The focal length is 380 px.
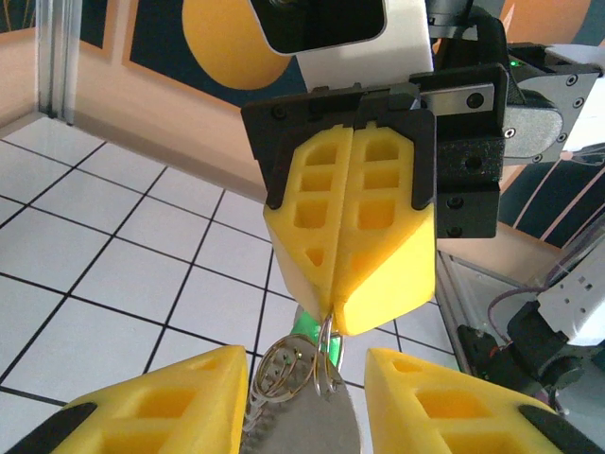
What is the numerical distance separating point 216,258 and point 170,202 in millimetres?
119

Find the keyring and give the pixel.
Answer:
[327, 345]

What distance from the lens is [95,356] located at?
33.9 centimetres

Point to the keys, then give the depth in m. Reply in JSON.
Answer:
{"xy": [298, 426], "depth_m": 0.100}

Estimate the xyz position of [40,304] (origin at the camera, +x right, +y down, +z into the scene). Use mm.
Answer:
(-249, 71, 353)

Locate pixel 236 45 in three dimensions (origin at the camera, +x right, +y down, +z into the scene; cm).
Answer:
(-10.1, -28.9, 58.6)

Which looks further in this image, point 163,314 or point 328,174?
point 163,314

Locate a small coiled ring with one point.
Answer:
[281,371]

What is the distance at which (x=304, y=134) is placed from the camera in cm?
13.2

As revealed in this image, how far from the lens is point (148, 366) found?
1.154ft

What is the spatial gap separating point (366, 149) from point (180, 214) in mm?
459

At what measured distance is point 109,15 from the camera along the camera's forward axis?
1.859ft

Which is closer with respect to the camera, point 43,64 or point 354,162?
point 354,162

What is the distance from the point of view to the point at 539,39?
561 mm

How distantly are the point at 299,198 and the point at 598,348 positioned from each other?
488mm

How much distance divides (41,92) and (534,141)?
0.70 meters

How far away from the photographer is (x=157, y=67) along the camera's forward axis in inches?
23.91

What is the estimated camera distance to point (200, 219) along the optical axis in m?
0.55

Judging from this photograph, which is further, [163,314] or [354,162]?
[163,314]

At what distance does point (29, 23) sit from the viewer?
0.53 m
